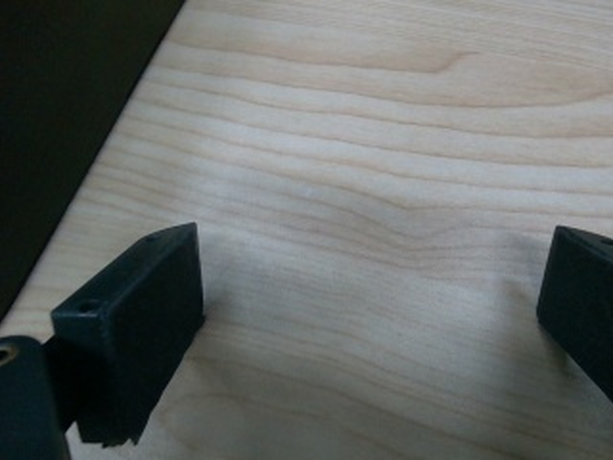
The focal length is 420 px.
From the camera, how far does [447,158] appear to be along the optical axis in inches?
4.67

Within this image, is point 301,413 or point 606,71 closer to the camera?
point 301,413

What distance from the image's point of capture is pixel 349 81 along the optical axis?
134mm

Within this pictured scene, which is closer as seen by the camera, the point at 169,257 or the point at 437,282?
the point at 169,257

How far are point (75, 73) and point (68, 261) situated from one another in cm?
4.8

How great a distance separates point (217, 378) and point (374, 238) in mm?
51

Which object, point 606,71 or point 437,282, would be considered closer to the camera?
point 437,282

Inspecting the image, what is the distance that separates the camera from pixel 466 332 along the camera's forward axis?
96mm

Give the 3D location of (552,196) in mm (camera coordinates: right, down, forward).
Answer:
(68, -9, 111)

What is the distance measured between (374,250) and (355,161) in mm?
28

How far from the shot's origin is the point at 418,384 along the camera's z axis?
91 millimetres

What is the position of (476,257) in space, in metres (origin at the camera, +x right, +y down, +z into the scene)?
(0.043, 0.007, 0.104)

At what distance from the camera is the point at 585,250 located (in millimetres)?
72

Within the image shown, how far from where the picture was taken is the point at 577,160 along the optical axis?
116 millimetres

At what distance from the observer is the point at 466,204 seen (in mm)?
111

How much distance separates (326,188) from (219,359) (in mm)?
52

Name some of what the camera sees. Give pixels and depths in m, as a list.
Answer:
- dark floor (8,144): 0.094 m

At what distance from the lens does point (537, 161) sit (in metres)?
0.116
